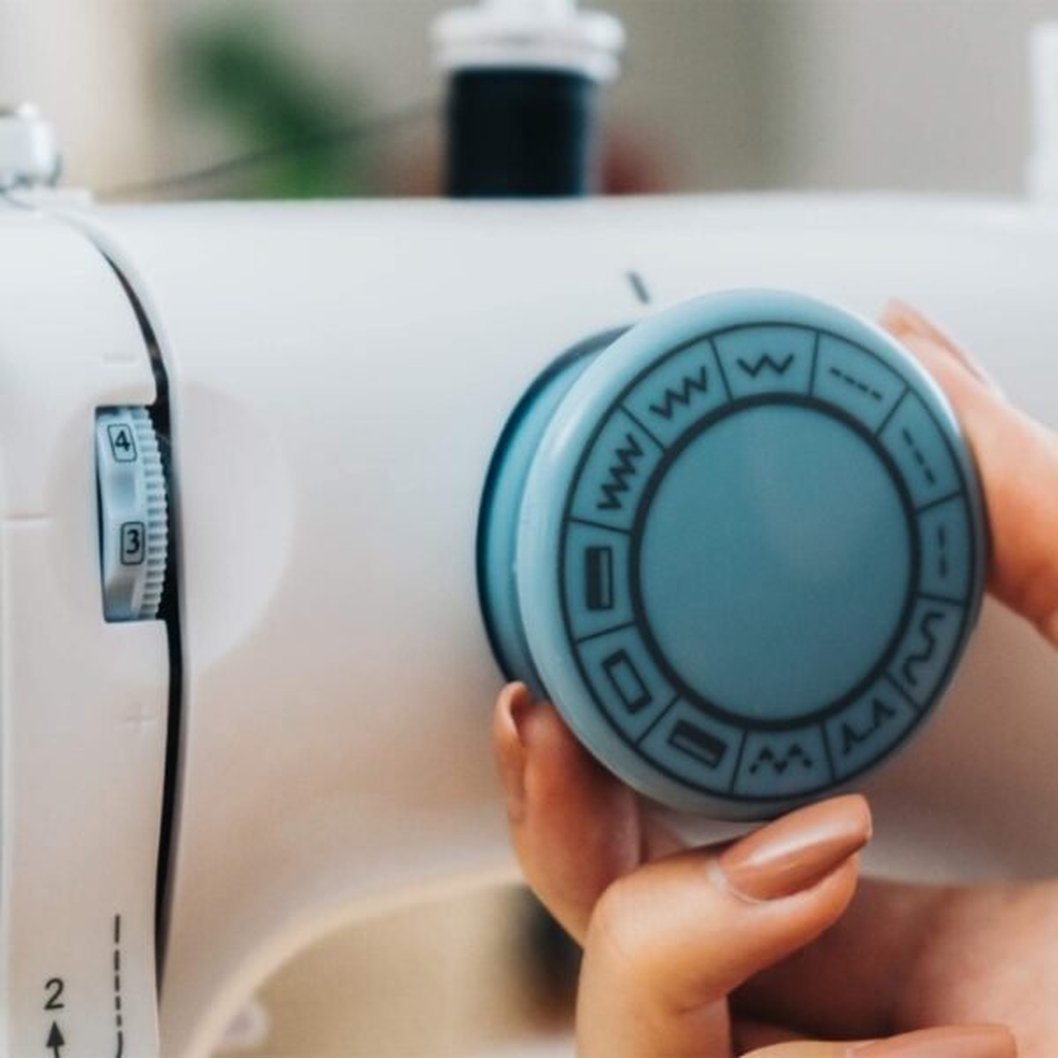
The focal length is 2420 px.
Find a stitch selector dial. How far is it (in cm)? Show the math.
Pixel: (736, 551)
Opposite edges: (704, 808), (767, 293)
Span in the image = sqrt((767 - 704)^2 + (808 - 293)^2) = 519 px
Real span ≈ 4.8 cm
Depth = focal length * real span / span in the image = 2420 * 4.8 / 519 = 22.4 cm
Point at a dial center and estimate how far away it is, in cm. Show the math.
Pixel: (773, 561)
Opposite edges: (759, 720), (787, 402)
Span in the image = sqrt((787 - 759)^2 + (720 - 402)^2) = 319 px
Real span ≈ 3.0 cm
Depth = focal length * real span / span in the image = 2420 * 3.0 / 319 = 22.8 cm
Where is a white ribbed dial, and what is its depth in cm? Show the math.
Pixel: (131, 514)
Opposite edges: (126, 408), (136, 619)
Span in the image = sqrt((136 - 126)^2 + (619 - 408)^2) = 211 px
Real span ≈ 2.0 cm
Depth = focal length * real span / span in the image = 2420 * 2.0 / 211 = 22.9 cm
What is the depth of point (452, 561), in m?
0.238
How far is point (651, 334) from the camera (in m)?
0.223
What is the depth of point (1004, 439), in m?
0.237
